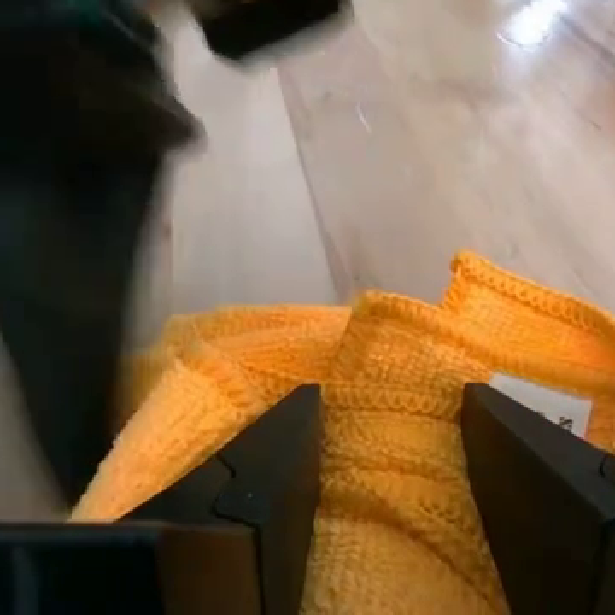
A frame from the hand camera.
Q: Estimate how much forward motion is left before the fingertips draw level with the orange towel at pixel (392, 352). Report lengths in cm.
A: 0.6 cm
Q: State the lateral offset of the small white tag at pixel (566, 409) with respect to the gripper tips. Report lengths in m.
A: 0.030 m to the right
